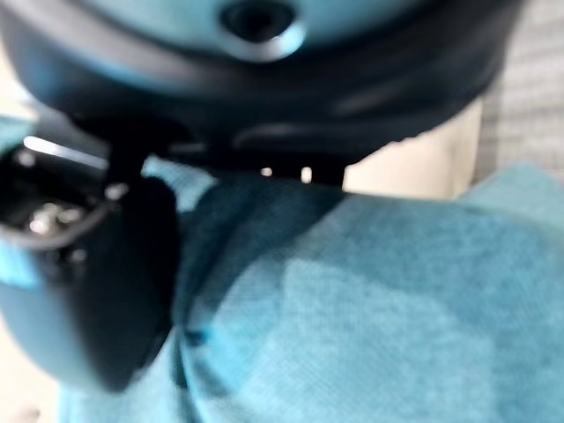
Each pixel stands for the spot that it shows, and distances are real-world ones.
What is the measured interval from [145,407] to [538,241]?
14.2 centimetres

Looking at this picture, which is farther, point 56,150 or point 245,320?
point 245,320

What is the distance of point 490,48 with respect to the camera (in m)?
0.047

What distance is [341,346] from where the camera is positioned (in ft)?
0.254

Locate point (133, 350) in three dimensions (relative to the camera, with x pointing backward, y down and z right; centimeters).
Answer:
(-7.7, 3.7, -4.2)

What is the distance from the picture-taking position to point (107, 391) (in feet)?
0.260

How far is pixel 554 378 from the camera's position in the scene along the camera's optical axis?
6.9cm

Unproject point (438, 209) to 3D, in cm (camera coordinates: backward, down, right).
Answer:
(-8.2, -0.4, 4.9)

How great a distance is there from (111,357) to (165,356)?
2.3 cm

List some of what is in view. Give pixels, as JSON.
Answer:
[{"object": "blue cloth", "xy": [370, 308]}]

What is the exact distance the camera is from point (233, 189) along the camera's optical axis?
8.9 centimetres

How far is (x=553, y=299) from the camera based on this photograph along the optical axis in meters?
0.070

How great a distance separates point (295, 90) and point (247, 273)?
0.054m

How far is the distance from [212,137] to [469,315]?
0.281 feet

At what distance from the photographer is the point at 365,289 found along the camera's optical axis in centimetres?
7.9

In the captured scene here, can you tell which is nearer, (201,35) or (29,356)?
(201,35)

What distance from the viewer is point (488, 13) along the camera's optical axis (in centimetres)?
4.1
